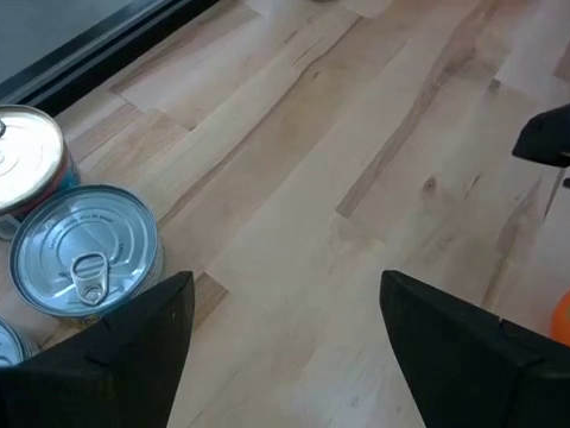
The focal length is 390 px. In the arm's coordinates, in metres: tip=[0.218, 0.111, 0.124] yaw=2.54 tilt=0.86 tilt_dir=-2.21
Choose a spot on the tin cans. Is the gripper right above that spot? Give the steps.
Tin cans: at (86, 249)
Where the gripper would land: (263, 362)
Offset right in the picture: about -0.106 m
Offset up in the picture: about 0.058 m
Picture right, in the arm's axes = (cos(yaw), sin(yaw)) = (cos(2.54), sin(2.54)) = (-0.824, 0.566)
Picture up, in the arm's axes = (-sin(yaw), cos(yaw)) = (-0.566, -0.824)
Move = offset right * picture right + offset up * picture up = -0.106 * (-0.824, 0.566) + 0.058 * (-0.566, -0.824) = (0.055, -0.108) m
Goal = tip + move = (0.218, 0.111) + (0.055, -0.108) = (0.273, 0.003) m
Length of the move = sqrt(0.055^2 + (-0.108)^2) = 0.121 m
Lined up (within 0.02 m)? 0.121 >= 0.02, so no
